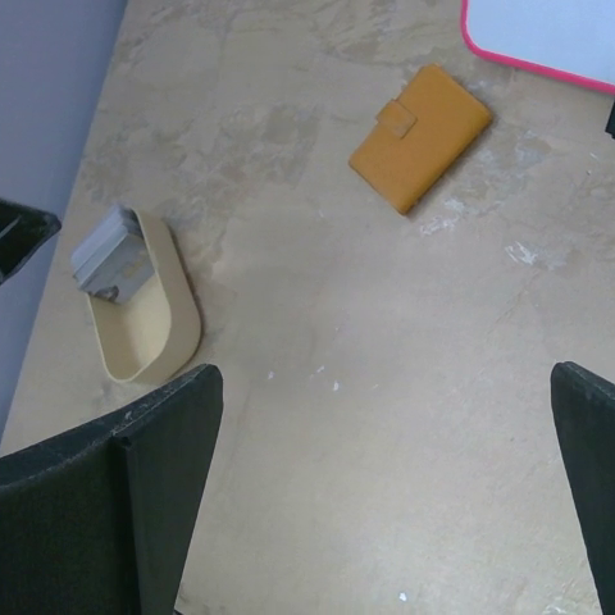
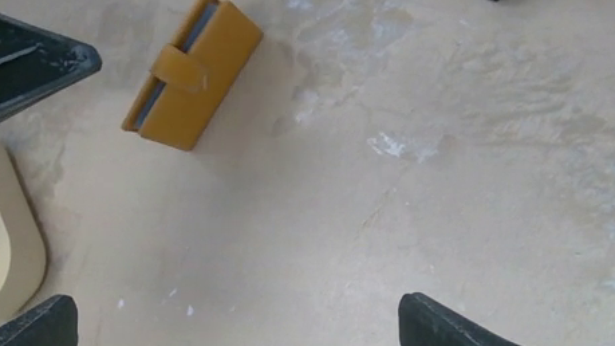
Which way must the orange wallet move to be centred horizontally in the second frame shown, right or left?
right

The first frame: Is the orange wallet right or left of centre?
right

